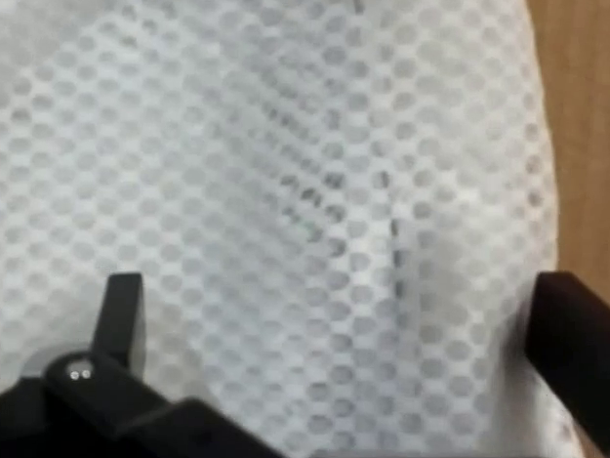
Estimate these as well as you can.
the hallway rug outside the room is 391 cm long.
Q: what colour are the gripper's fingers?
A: black
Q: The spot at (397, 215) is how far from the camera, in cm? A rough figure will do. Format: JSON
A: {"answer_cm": 16}
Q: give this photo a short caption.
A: a close-up of a patterned sheet of material between the parts of a gripper.
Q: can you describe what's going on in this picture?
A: a white, mesh-like sheet with rows of small rounded holes or dimples fills most of the view. black gripper parts poke in at the lower left and on the right side. a strip of brown, wood-like surface shows along the right edge.
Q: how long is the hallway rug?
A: the hallway rug is 391 cm long.
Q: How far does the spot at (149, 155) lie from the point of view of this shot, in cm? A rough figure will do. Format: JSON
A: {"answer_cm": 16}
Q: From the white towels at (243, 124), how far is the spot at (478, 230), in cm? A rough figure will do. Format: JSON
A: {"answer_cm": 6}
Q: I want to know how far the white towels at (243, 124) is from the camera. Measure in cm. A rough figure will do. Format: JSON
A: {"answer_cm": 16}
